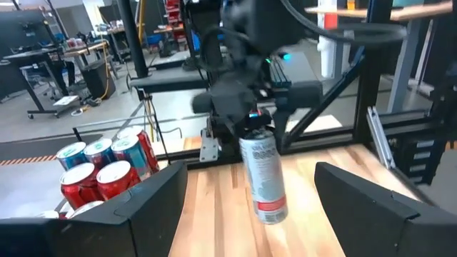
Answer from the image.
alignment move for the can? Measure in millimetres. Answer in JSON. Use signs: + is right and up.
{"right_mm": 38, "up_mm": -118}
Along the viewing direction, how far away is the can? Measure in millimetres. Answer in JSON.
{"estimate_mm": 342}
